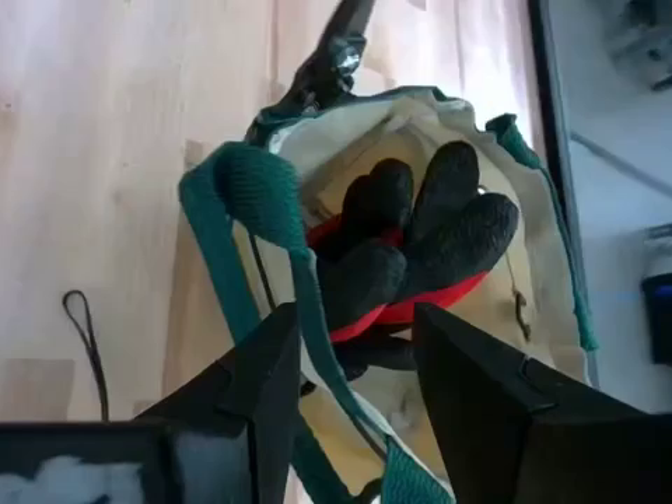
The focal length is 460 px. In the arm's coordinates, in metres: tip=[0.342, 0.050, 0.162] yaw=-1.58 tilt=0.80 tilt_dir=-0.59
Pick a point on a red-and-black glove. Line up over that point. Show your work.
Red-and-black glove: at (416, 230)
Where the gripper would land: (185, 358)
Error right in the image ≈ 0.053 m
Error up in the image ≈ 0.044 m
Image right, in the arm's axes = (cos(yaw), sin(yaw)) = (cos(-1.58), sin(-1.58)) = (-0.009, -1.000)
Image up, in the arm's axes = (-sin(yaw), cos(yaw)) = (1.000, -0.009)
Move = error right × image right + error up × image up = 0.053 × (-0.009, -1.000) + 0.044 × (1.000, -0.009) = (0.044, -0.053) m
Target = tip + move = (0.342, 0.050) + (0.044, -0.053) = (0.386, -0.003) m
Length of the move = √(0.044² + (-0.053)²) = 0.069 m
Lined up already (within 0.02 m)? 0.069 ≥ 0.02, so no
